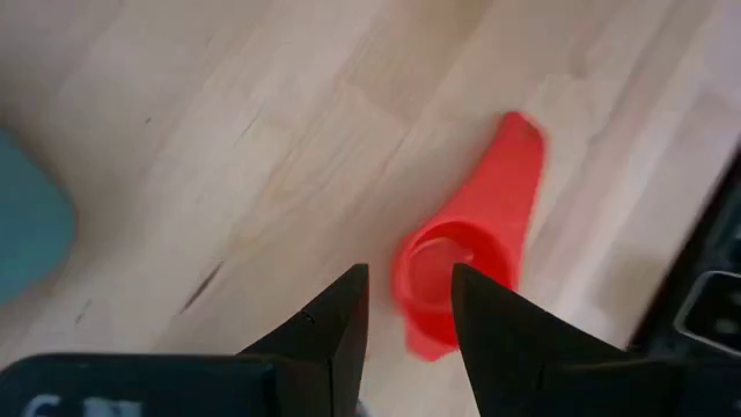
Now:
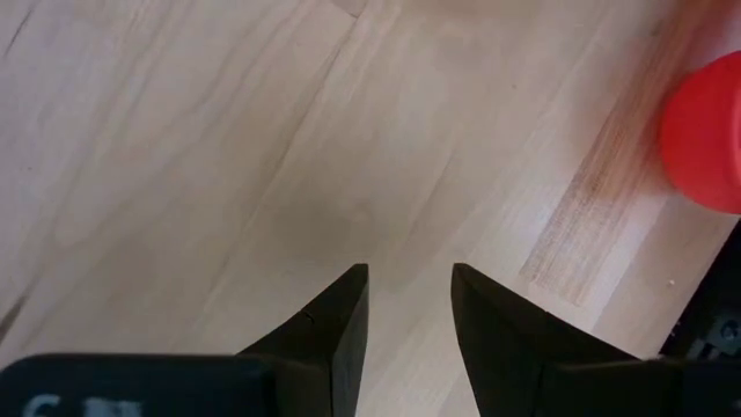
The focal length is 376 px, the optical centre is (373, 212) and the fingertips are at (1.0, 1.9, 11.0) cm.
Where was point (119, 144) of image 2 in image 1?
[278, 190]
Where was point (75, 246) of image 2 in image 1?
[248, 242]
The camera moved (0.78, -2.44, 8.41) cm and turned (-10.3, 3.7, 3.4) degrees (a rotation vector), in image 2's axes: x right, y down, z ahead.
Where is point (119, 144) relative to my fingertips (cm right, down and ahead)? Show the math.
Same point in image 1: (278, 190)
Lens distortion: small
Corrected for the turn = (278, 190) rotated by (10.3, -3.7, -3.4) degrees = (246, 126)
Parallax in x = 246 - 119 = 127 px
Pixels from centre = 246 - 373 = -127 px
Depth = (focal length * move right - pixels from centre * move ahead) / parallax = (376 * 0.78 - (-127) * 8.41) / 127 = (293.28 - (-1068.07)) / 127 = 1361.35 / 127 = 10.7 cm
Right of the camera = (x - centre x) * depth / focal length = (119 - 373) * 10.7 / 376 = -7.2 cm
Down from the camera = (y - centre y) * depth / focal length = (144 - 212) * 10.7 / 376 = -1.9 cm
From the fingertips = (right, down, depth) - fingertips = (-7.2, -1.9, 10.7) - (1.0, 1.9, 11.0) = (-8.2, -3.8, -0.3) cm
If I closed now, would that point be between the fingertips? no
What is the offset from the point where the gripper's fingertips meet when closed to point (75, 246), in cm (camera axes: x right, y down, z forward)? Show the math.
Same point in image 1: (248, 242)
Lens distortion: small
Corrected for the turn = (248, 242) rotated by (10.3, -3.7, -3.4) degrees = (220, 182)
Parallax in x = 220 - 75 = 145 px
Pixels from centre = 220 - 373 = -153 px
Depth = (focal length * move right - pixels from centre * move ahead) / parallax = (376 * 0.78 - (-153) * 8.41) / 145 = (293.28 - (-1286.73)) / 145 = 1580.01 / 145 = 10.9 cm
Right of the camera ≈ -8.8 cm
Down from the camera ≈ 1.0 cm
From the fingertips = (right, down, depth) - fingertips = (-8.8, 1.0, 10.9) - (1.0, 1.9, 11.0) = (-9.8, -0.9, -0.1) cm
If I closed now, would that point be between the fingertips? no
